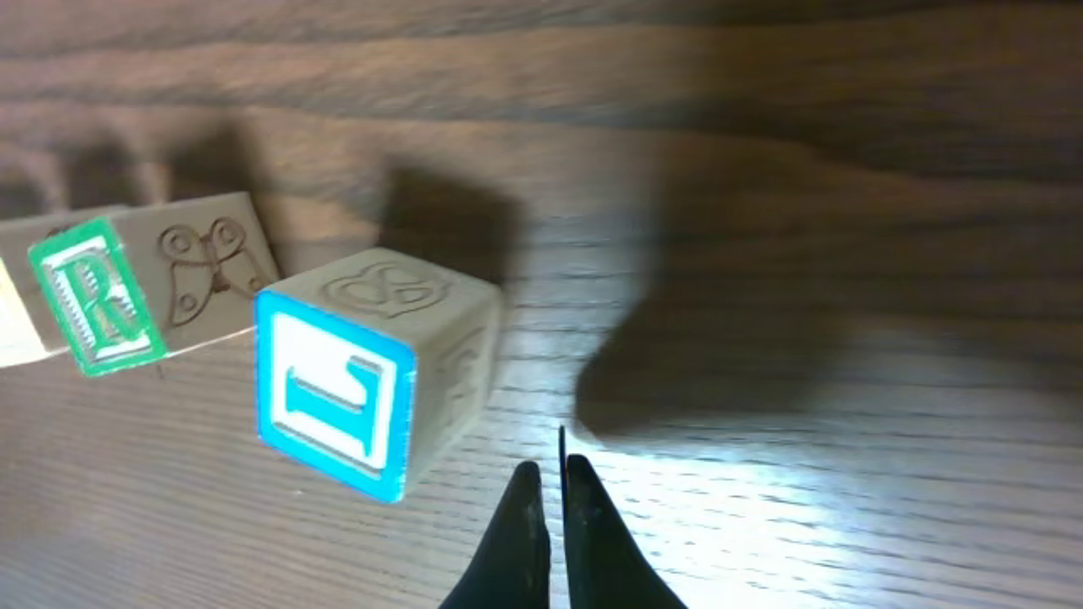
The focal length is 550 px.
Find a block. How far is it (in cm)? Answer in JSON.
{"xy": [378, 327], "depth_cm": 8.4}
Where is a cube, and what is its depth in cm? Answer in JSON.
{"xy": [31, 340], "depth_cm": 11.7}
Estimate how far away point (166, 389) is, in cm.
15.5
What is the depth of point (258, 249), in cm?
12.0
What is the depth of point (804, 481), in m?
0.093
